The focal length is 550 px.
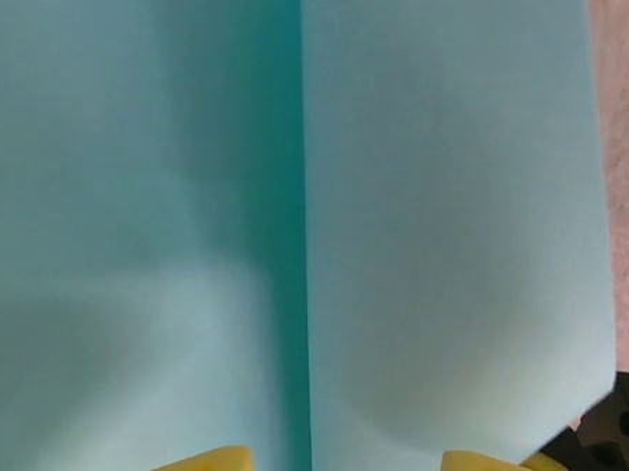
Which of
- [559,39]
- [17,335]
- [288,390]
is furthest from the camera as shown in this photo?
[288,390]

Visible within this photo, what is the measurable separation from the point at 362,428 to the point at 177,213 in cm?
5.9

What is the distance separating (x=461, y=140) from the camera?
109 mm

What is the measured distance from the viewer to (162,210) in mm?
105

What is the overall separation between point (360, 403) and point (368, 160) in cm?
5.1

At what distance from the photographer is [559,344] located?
114mm

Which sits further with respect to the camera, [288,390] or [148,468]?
[288,390]

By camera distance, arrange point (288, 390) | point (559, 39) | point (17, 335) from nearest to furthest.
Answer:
point (17, 335), point (559, 39), point (288, 390)

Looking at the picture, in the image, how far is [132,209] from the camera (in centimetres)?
10.0

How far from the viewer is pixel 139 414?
0.11m

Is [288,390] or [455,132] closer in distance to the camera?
[455,132]

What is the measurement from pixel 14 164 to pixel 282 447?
9.8 cm

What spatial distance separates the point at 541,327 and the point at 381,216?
4.2cm

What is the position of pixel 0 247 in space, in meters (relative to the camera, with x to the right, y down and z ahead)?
(-0.047, 0.002, 0.085)

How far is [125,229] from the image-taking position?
100 millimetres

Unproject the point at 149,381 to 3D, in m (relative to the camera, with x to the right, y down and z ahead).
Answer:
(-0.033, 0.029, 0.110)

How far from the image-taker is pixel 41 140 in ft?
0.28

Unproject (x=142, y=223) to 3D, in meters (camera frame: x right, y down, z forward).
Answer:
(-0.031, -0.002, 0.102)

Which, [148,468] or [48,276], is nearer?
[48,276]

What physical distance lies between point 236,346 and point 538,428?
0.07 m

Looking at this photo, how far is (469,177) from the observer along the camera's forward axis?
10.9cm

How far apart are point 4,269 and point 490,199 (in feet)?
0.28

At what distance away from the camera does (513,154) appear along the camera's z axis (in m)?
0.11
